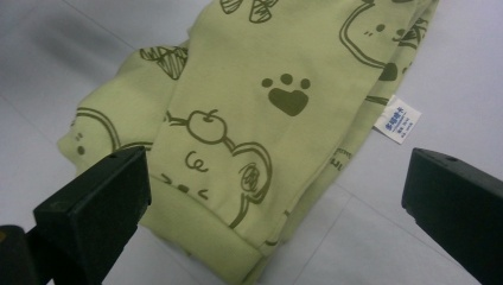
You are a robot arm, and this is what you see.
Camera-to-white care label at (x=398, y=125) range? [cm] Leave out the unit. 16.0
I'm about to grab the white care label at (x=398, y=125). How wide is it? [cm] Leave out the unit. 1.9
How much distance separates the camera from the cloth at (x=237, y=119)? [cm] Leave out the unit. 14.6
